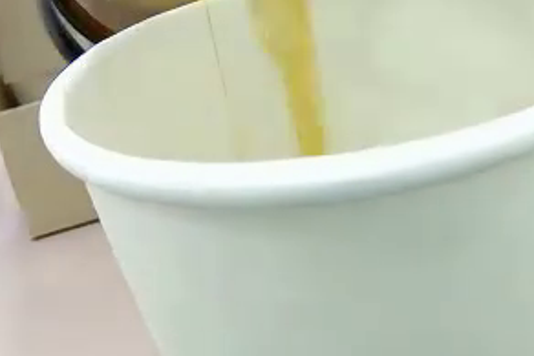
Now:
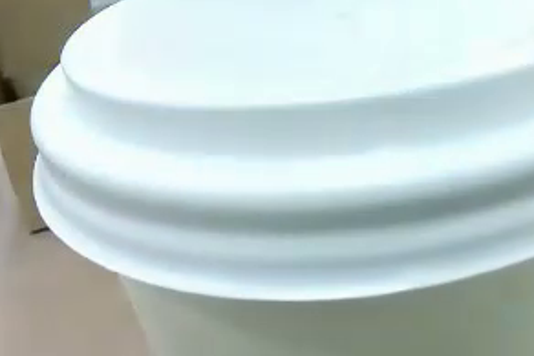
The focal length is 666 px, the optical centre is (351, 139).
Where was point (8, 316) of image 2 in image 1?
[11, 321]
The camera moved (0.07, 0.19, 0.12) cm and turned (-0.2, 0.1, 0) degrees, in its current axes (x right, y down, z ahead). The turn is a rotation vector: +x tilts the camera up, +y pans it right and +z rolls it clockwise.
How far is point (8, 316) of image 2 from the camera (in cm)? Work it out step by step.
Same point in image 1: (11, 321)
Lens distortion: too large to triangulate
Depth by eye ≈ 33.0 cm
